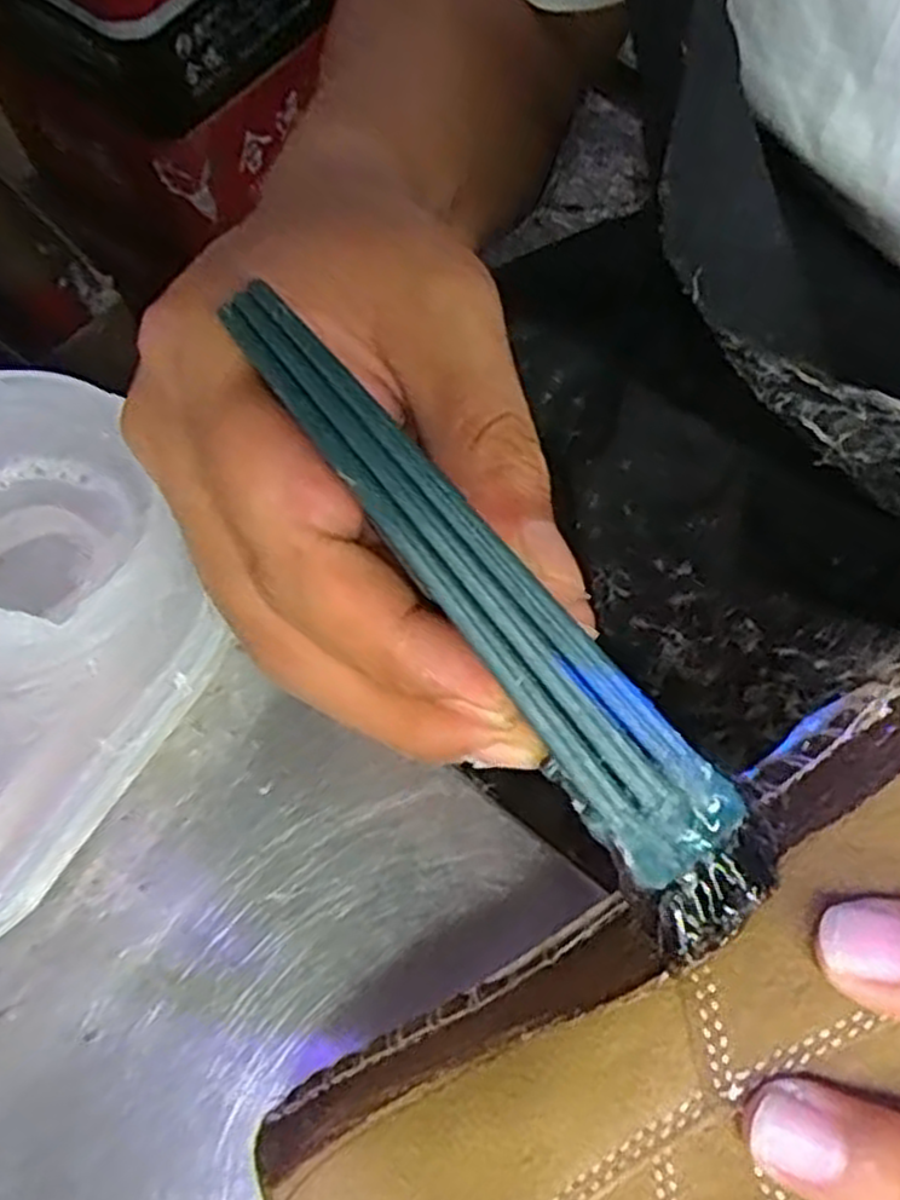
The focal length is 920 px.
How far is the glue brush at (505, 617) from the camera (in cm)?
15.6
